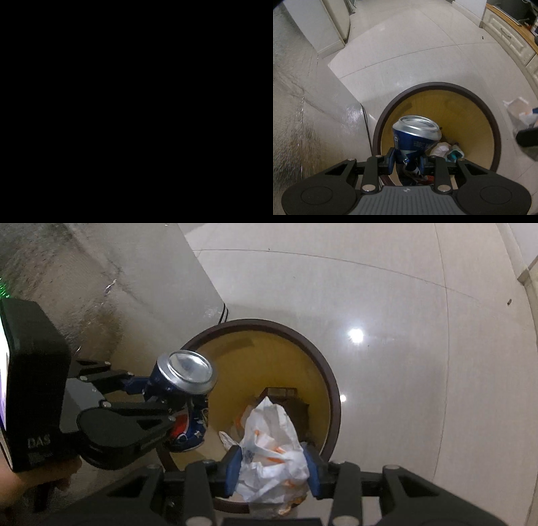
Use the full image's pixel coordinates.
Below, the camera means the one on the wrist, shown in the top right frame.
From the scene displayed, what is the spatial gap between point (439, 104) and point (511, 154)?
1.471 feet

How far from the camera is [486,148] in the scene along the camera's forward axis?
0.714ft

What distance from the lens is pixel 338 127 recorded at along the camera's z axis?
0.256m

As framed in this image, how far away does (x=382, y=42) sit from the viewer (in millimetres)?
731

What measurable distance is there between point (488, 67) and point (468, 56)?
0.431ft

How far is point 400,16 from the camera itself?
0.881 meters

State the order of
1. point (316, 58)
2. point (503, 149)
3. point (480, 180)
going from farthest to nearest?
point (503, 149) > point (316, 58) > point (480, 180)

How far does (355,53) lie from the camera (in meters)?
0.716

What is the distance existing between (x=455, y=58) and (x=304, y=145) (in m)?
0.720

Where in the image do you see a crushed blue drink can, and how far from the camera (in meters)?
(415, 133), 0.117 meters

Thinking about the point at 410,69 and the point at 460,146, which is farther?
the point at 410,69

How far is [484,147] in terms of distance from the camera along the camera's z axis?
0.225 m

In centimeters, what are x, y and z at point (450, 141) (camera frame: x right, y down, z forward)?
(15.9, 11.6, 41.6)

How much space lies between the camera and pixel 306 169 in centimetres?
11.5

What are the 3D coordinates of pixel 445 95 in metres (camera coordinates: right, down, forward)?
(0.089, -0.028, 0.278)

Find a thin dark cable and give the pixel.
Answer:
[366,119]

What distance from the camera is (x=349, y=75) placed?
64.1cm

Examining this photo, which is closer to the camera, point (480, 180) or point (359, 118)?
point (480, 180)

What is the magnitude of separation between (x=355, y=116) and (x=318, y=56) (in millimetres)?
234
